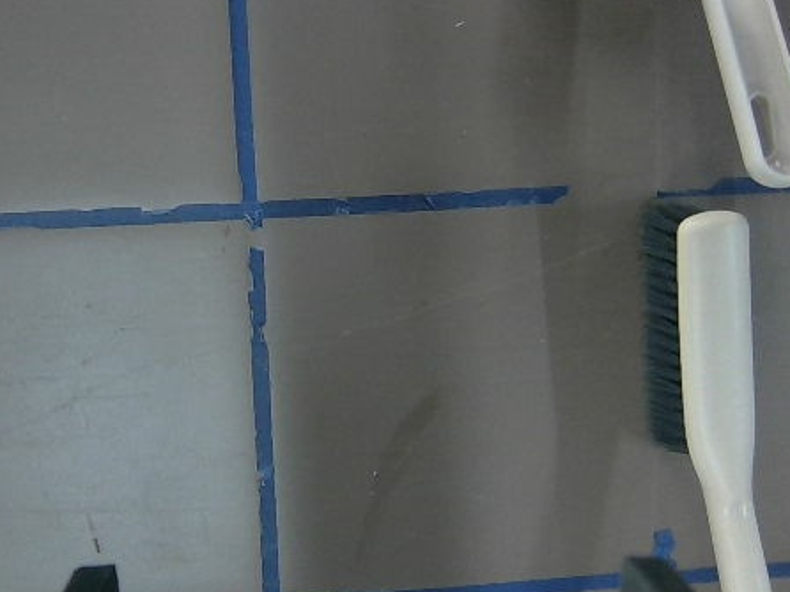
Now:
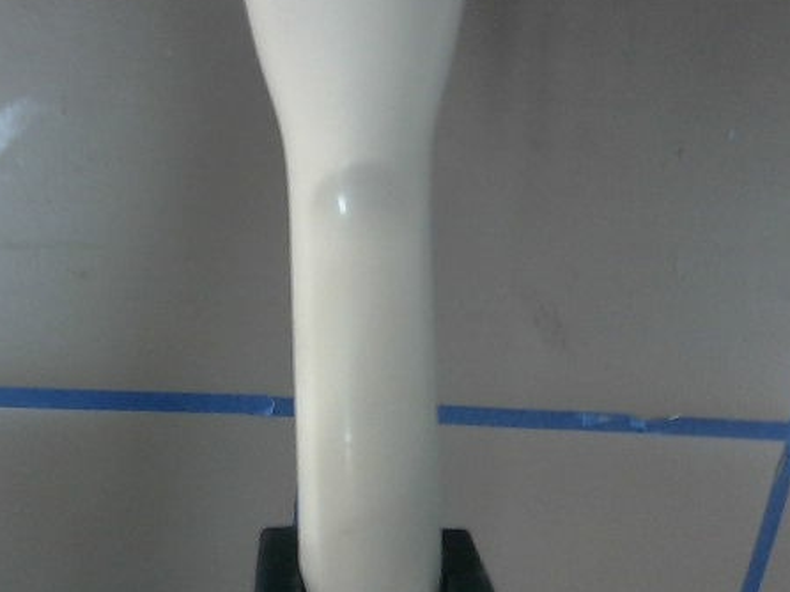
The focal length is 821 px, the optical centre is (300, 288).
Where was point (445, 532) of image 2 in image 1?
on the gripper
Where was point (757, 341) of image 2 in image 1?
out of view
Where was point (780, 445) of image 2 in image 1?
out of view
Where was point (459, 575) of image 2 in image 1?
on the gripper
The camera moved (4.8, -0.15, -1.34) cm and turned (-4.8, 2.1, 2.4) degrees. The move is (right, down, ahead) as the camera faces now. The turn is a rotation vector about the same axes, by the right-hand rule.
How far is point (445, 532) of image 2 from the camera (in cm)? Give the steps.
Match in image 1: it moves with the camera, so can't triangulate
Estimated depth ≈ 15.5 cm
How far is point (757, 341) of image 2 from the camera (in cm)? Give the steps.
Match in image 1: out of view, so can't triangulate
Estimated depth ≈ 39.3 cm
